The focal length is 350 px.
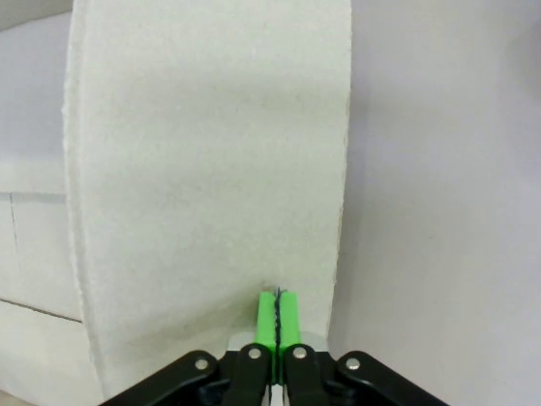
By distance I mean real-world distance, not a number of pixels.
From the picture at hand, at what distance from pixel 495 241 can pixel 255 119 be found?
18.1 cm

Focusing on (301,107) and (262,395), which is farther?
(301,107)

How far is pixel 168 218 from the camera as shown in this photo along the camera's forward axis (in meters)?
0.119

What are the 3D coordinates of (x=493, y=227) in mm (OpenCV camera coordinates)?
(148, 15, 197)

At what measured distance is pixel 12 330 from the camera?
0.228 metres

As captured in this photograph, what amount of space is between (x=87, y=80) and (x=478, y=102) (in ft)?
0.686

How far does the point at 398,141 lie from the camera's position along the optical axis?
190 mm

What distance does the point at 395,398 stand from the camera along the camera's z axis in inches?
3.06

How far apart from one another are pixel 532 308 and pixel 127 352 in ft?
0.910

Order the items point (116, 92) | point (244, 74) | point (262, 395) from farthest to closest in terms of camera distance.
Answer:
1. point (244, 74)
2. point (116, 92)
3. point (262, 395)

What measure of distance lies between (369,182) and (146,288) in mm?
135

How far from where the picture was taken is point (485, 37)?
17.4cm

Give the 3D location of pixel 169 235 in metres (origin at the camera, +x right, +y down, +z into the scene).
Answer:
(-0.036, 0.012, 0.120)

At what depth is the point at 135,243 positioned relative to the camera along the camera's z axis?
4.46 inches

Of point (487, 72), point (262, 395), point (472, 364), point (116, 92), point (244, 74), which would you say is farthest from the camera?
point (472, 364)

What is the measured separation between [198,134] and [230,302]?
0.069 meters

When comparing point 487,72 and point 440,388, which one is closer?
point 487,72

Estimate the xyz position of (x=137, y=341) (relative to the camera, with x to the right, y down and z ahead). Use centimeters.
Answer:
(-5.1, 5.4, 12.0)

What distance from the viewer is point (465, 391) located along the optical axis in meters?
0.221

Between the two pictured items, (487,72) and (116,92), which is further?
(487,72)

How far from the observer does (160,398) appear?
0.259 feet

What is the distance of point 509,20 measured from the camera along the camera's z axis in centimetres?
17.0

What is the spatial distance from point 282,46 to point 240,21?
20 millimetres
